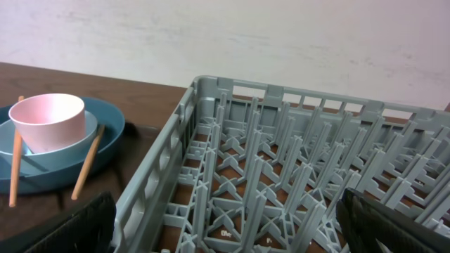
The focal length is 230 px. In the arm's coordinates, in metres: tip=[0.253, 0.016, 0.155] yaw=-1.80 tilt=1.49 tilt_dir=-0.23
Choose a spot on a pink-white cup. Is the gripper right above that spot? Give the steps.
Pink-white cup: pixel (47, 115)
Where the gripper would land: below the image
Offset right in the image ≈ -0.228 m
Offset up in the image ≈ 0.198 m
Image right, in the arm's axes = (cos(yaw), sin(yaw)) = (cos(-1.80), sin(-1.80)) = (-0.227, -0.974)
Image up, in the arm's axes = (-sin(yaw), cos(yaw)) = (0.974, -0.227)
Move = offset right × image right + offset up × image up = -0.228 × (-0.227, -0.974) + 0.198 × (0.974, -0.227) = (0.245, 0.177) m
Target = tip + move = (0.253, 0.016) + (0.245, 0.177) = (0.498, 0.193) m
Length of the move = √(0.245² + 0.177²) = 0.302 m
Lined up (within 0.02 m)? 0.302 ≥ 0.02, so no
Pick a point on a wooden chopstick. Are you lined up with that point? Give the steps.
Wooden chopstick: pixel (94, 146)
Where the gripper would land: below the image
Offset right in the image ≈ -0.155 m
Offset up in the image ≈ 0.169 m
Image right, in the arm's axes = (cos(yaw), sin(yaw)) = (cos(-1.80), sin(-1.80)) = (-0.227, -0.974)
Image up, in the arm's axes = (-sin(yaw), cos(yaw)) = (0.974, -0.227)
Move = offset right × image right + offset up × image up = -0.155 × (-0.227, -0.974) + 0.169 × (0.974, -0.227) = (0.200, 0.113) m
Target = tip + move = (0.253, 0.016) + (0.200, 0.113) = (0.453, 0.129) m
Length of the move = √(0.200² + 0.113²) = 0.230 m
Lined up (within 0.02 m)? 0.230 ≥ 0.02, so no
